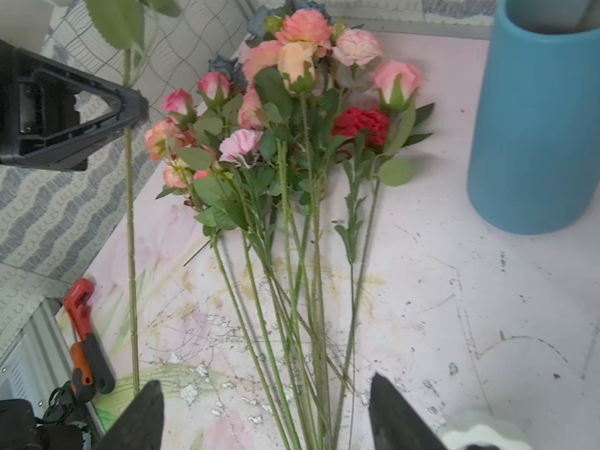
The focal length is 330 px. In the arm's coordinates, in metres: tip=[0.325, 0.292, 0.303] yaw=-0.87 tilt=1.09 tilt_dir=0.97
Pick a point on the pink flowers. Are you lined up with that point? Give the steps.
Pink flowers: at (285, 88)
Spot straight below the gripper: (398, 421)
Gap right in the picture ≈ -0.055 m
Gap up in the picture ≈ 0.336 m
Picture right, in the arm's axes = (cos(yaw), sin(yaw)) = (cos(-0.87), sin(-0.87)) = (0.645, -0.764)
Picture up, in the arm's axes = (-sin(yaw), cos(yaw)) = (0.764, 0.645)
Move = gap right · picture right + gap up · picture up = -0.055 · (0.645, -0.764) + 0.336 · (0.764, 0.645) = (0.221, 0.259) m
New position = tip + move = (0.325, 0.292) + (0.221, 0.259) = (0.546, 0.551) m
Distance to move = √(0.221² + 0.259²) = 0.340 m
Lined up (within 0.02 m)? 0.340 ≥ 0.02, so no
